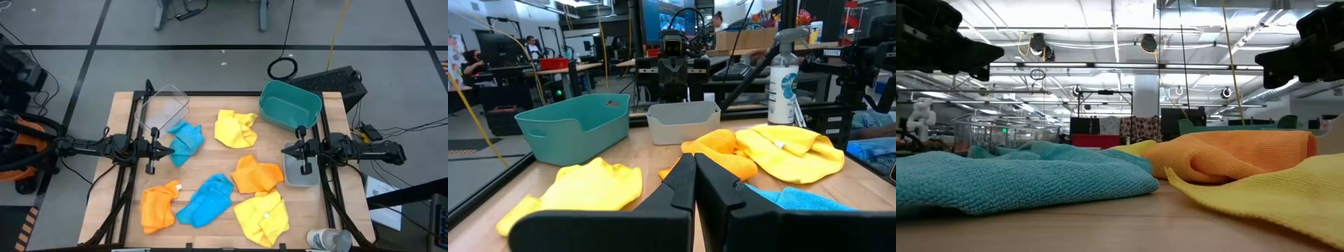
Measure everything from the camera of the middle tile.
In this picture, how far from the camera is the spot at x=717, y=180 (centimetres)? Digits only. 8
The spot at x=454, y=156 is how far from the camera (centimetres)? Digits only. 283
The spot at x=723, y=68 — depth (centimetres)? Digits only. 136
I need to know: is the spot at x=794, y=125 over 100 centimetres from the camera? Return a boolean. false
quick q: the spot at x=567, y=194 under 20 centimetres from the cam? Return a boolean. false
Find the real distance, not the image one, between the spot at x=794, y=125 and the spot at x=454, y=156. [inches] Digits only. 150
